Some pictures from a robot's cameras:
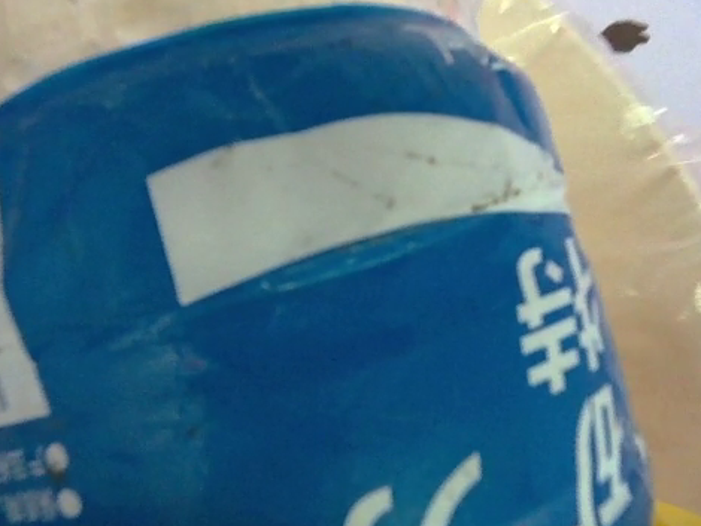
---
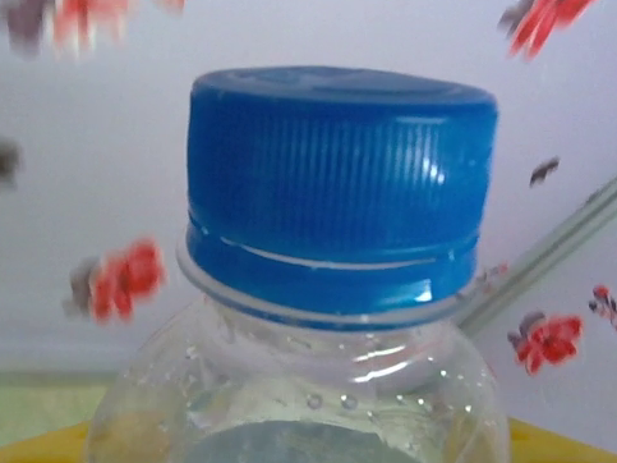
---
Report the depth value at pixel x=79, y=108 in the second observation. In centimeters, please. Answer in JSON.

{"answer_cm": 35.7}

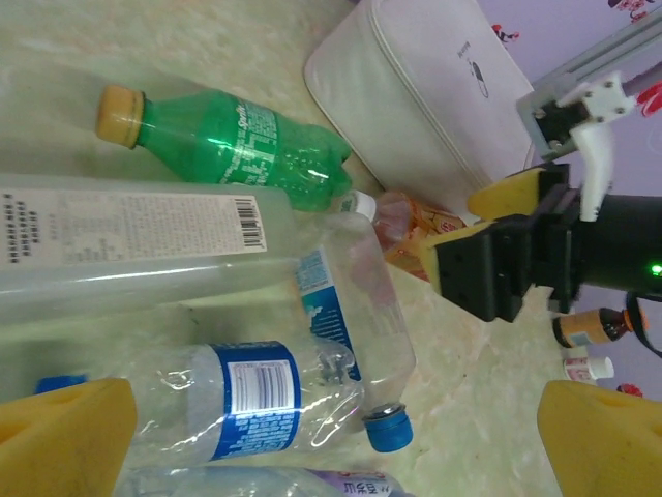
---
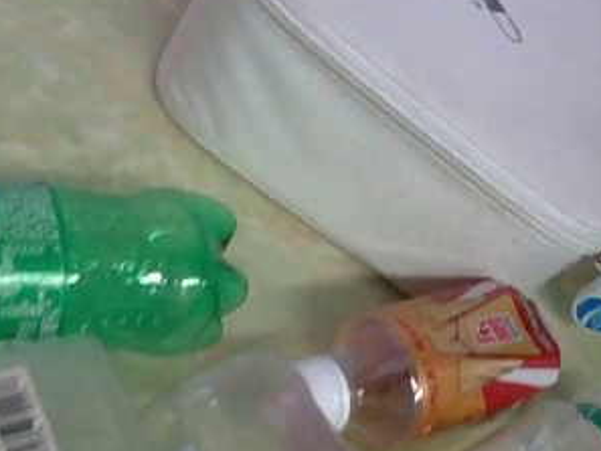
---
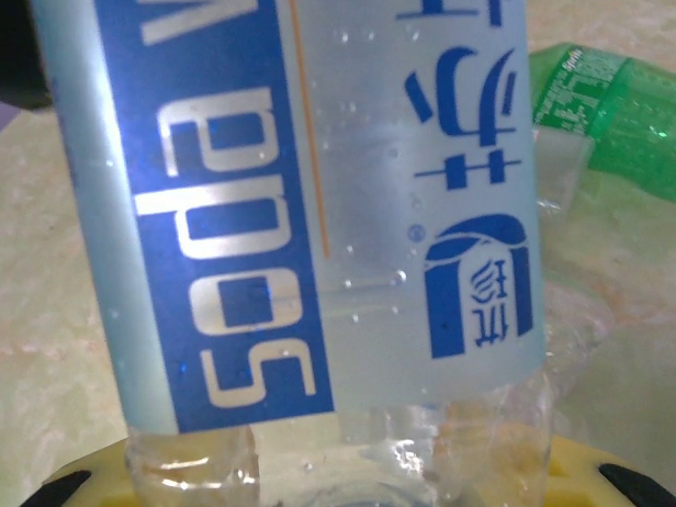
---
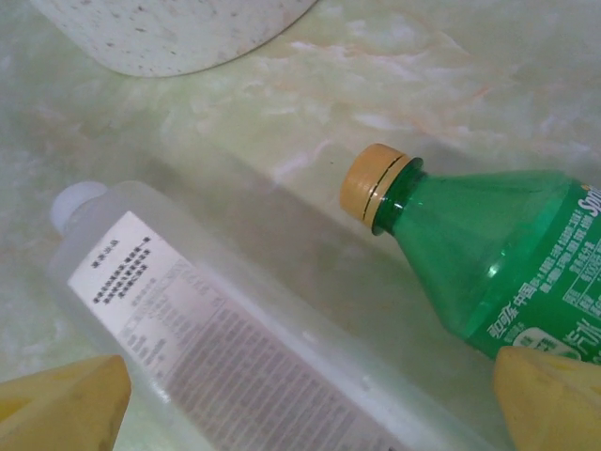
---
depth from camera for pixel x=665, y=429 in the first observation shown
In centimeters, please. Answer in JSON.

{"answer_cm": 14.2}

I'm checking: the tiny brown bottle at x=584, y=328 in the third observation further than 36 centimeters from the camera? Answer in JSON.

{"answer": true}

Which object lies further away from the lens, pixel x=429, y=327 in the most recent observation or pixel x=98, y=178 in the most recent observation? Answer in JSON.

{"answer": "pixel x=98, y=178 in the most recent observation"}

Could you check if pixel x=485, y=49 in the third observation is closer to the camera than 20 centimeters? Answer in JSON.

{"answer": false}

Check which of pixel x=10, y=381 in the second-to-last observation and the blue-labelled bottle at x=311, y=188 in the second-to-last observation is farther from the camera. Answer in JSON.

{"answer": "pixel x=10, y=381 in the second-to-last observation"}

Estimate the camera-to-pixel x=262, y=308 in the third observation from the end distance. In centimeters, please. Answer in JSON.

{"answer_cm": 35.4}

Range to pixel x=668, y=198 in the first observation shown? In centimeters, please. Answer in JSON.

{"answer_cm": 14.9}

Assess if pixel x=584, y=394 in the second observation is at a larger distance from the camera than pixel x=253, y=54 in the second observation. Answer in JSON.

{"answer": true}

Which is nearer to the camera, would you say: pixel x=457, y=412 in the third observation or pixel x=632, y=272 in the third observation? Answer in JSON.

{"answer": "pixel x=632, y=272 in the third observation"}

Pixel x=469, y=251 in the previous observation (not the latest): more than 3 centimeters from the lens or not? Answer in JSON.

{"answer": true}

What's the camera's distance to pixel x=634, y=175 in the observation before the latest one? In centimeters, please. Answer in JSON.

{"answer_cm": 22.8}

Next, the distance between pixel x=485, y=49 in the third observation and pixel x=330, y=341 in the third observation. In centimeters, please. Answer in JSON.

{"answer_cm": 38.6}

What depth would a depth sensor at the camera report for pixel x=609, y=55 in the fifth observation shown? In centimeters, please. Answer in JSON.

{"answer_cm": 22.7}

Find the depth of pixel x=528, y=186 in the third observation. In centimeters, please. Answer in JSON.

{"answer_cm": 30.4}

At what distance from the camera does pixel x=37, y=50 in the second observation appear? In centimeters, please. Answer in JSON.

{"answer_cm": 32.0}

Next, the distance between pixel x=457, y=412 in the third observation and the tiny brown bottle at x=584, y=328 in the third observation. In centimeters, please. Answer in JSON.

{"answer_cm": 26.9}

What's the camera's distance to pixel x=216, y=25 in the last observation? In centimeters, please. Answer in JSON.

{"answer_cm": 19.9}

